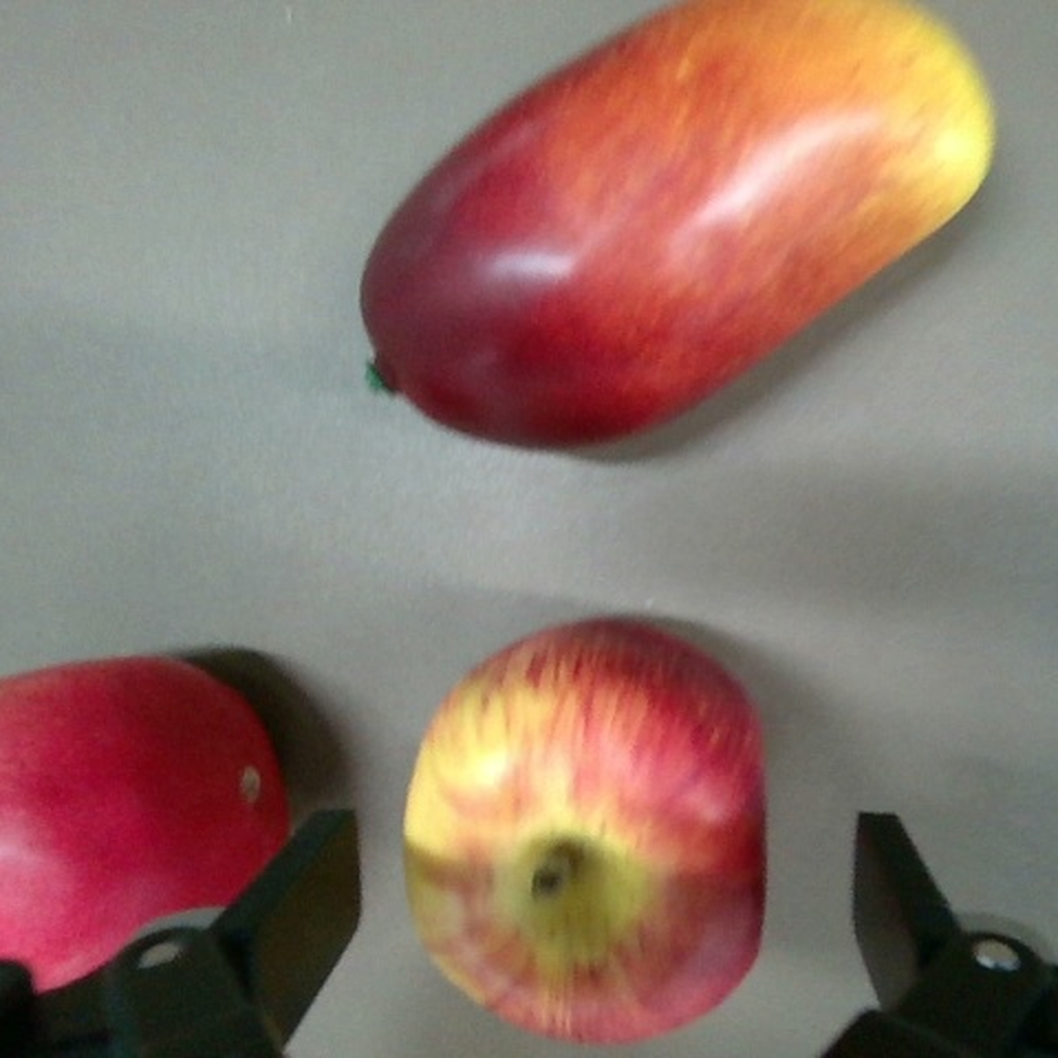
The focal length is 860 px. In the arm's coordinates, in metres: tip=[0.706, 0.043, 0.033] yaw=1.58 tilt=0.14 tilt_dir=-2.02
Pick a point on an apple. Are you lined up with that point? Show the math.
Apple: pixel (585, 829)
Spot straight below the gripper: (605, 861)
Error right in the image ~ 0.002 m
Error up in the image ~ 0.016 m
Image right, in the arm's axes = (cos(yaw), sin(yaw)) = (cos(1.58), sin(1.58)) = (-0.009, 1.000)
Image up, in the arm's axes = (-sin(yaw), cos(yaw)) = (-1.000, -0.009)
Move = error right * image right + error up * image up = 0.002 * (-0.009, 1.000) + 0.016 * (-1.000, -0.009) = (-0.016, 0.002) m
Goal = tip + move = (0.706, 0.043) + (-0.016, 0.002) = (0.690, 0.045) m
Length of the move = sqrt((-0.016)**2 + 0.002**2) = 0.016 m
Lined up (within 0.02 m)? 0.016 < 0.02, so yes
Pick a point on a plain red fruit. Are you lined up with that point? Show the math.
Plain red fruit: pixel (95, 805)
Spot straight below the gripper: (605, 861)
Error right in the image ~ -0.091 m
Error up in the image ~ 0.015 m
Image right, in the arm's axes = (cos(yaw), sin(yaw)) = (cos(1.58), sin(1.58)) = (-0.009, 1.000)
Image up, in the arm's axes = (-sin(yaw), cos(yaw)) = (-1.000, -0.009)
Move = error right * image right + error up * image up = -0.091 * (-0.009, 1.000) + 0.015 * (-1.000, -0.009) = (-0.014, -0.091) m
Goal = tip + move = (0.706, 0.043) + (-0.014, -0.091) = (0.692, -0.048) m
Length of the move = sqrt((-0.014)**2 + (-0.091)**2) = 0.092 m
Lined up (within 0.02 m)? 0.092 >= 0.02, so no
